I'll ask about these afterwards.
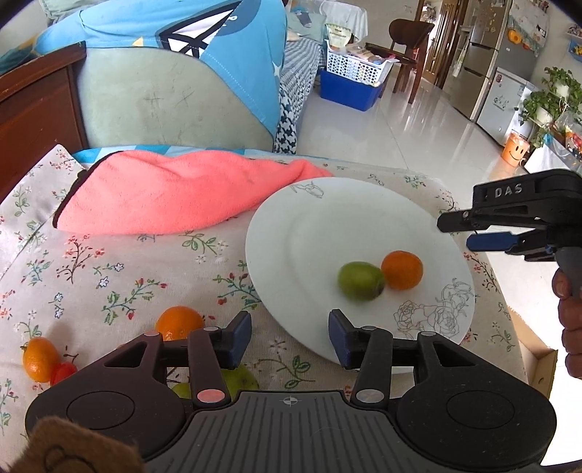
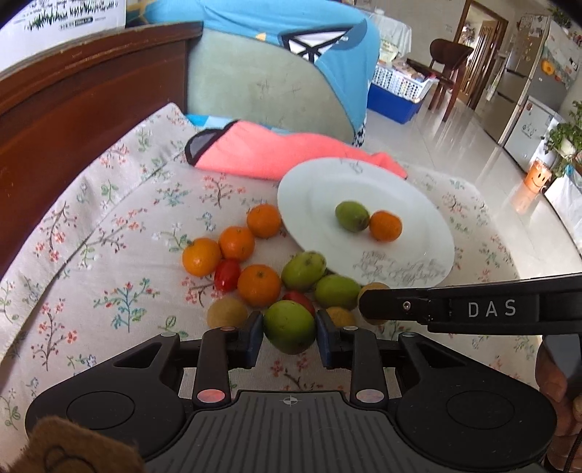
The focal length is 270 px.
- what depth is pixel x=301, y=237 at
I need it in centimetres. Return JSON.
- {"answer_cm": 23.7}
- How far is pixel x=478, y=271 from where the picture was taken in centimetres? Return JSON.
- {"answer_cm": 27.8}
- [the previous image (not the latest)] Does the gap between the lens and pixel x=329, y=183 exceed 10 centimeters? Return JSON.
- {"answer": true}
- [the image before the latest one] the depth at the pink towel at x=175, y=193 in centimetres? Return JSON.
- {"answer_cm": 22.5}
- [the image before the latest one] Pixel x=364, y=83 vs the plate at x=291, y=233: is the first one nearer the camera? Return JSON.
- {"answer": false}
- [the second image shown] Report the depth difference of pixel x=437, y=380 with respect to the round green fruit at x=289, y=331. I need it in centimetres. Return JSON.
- {"answer_cm": -7.4}
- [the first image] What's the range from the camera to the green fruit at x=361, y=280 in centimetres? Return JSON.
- {"answer_cm": 19.0}
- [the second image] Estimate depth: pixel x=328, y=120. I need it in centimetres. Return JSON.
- {"answer_cm": 42.3}
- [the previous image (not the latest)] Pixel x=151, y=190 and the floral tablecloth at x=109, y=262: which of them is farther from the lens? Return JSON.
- {"answer": "pixel x=151, y=190"}
